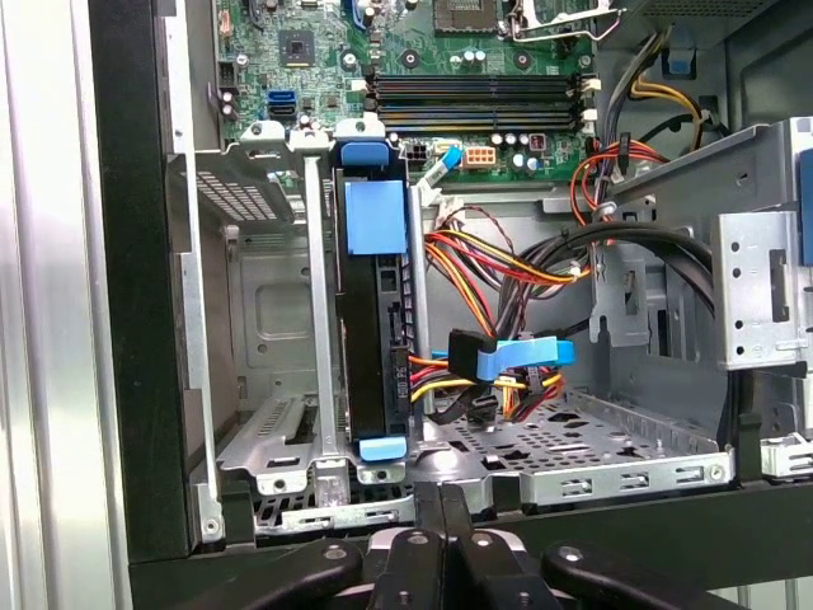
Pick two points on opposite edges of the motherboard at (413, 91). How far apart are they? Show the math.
True size ≈ 22.7 cm
Opposite edges: (220, 91), (579, 91)
Size in the image = 579 - 220 = 359 px
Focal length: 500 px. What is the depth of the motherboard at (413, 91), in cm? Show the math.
Distance from the camera = focal length · true size / size in the image = 500 · 22.7 / 359 = 31.6 cm
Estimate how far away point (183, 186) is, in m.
0.164
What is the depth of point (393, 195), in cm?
18.0
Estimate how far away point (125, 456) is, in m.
0.153
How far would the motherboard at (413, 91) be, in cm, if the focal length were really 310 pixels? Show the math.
Distance from the camera = focal length · true size / size in the image = 310 · 22.7 / 359 = 19.6 cm
